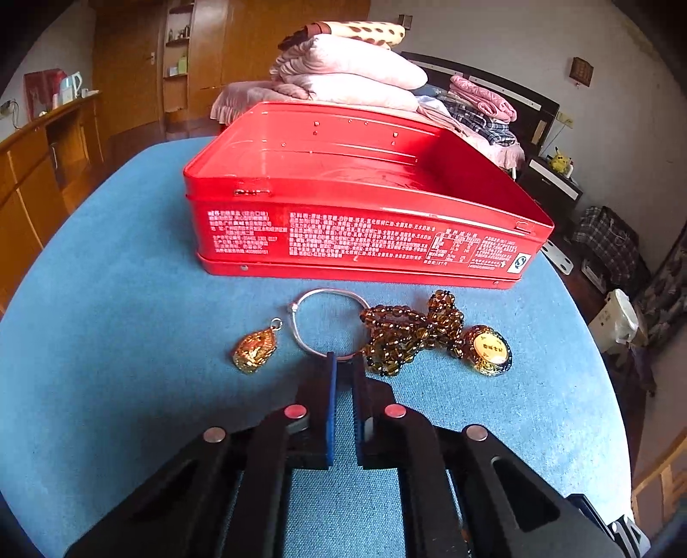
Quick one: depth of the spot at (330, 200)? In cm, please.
around 12.2 centimetres

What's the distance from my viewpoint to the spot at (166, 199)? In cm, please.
around 20.1 centimetres

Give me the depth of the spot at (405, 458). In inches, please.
around 2.2 inches

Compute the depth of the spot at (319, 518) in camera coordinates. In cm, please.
around 7.8 centimetres

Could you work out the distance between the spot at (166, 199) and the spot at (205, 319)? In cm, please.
around 15.7 centimetres

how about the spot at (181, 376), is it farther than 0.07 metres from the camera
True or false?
true

